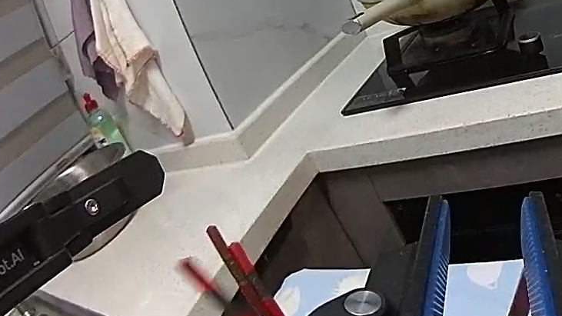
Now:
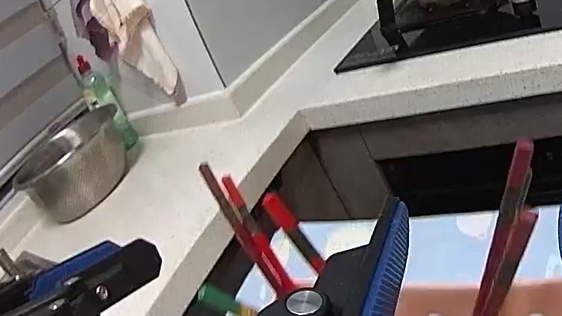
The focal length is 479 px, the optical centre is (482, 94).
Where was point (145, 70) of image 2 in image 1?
[152, 110]
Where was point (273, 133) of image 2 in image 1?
[282, 176]
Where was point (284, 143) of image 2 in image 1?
[293, 186]
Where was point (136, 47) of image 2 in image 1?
[143, 87]
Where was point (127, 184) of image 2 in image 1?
[134, 224]
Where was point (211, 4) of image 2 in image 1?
[216, 45]
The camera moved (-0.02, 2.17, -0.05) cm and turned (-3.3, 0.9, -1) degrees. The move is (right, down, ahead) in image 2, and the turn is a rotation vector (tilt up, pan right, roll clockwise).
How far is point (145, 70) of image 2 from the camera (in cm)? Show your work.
Same point in image 1: (152, 110)
Lens distortion: too large to triangulate
Depth ~ 71.3 cm
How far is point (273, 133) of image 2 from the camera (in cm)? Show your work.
Same point in image 1: (282, 176)
Lens distortion: too large to triangulate
Depth ~ 65.8 cm
